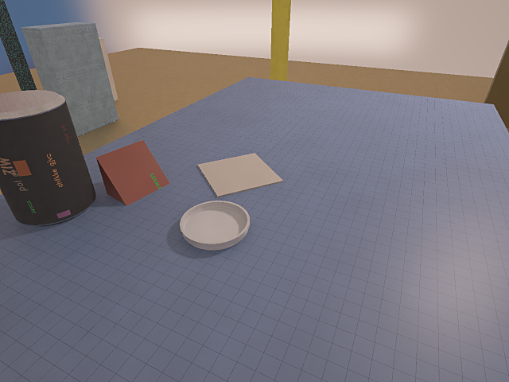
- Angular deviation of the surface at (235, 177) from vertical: 90 deg
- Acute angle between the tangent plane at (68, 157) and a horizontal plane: 90 deg
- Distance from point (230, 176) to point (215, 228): 4 inches
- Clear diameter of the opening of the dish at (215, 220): 2 inches
